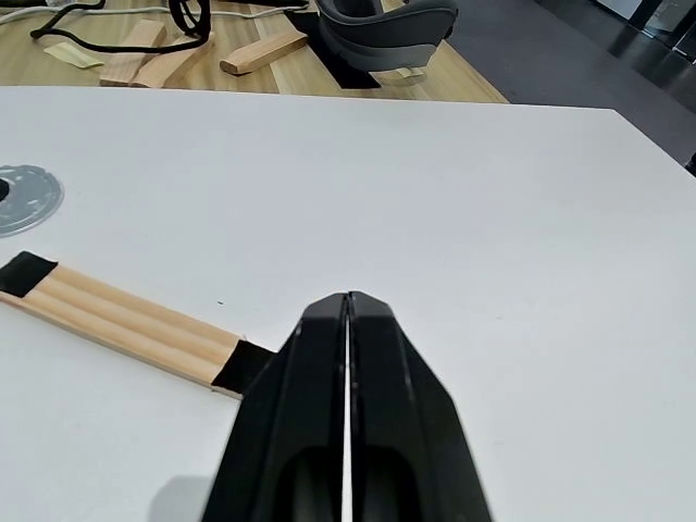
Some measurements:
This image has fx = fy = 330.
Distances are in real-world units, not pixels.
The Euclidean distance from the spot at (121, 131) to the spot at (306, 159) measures 0.130 meters.
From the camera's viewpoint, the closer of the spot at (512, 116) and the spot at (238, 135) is the spot at (238, 135).
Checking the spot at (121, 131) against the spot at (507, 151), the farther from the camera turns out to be the spot at (507, 151).
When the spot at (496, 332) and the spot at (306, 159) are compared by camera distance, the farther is the spot at (306, 159).
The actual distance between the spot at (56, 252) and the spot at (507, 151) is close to 0.361 meters.
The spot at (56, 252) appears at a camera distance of 0.172 meters.
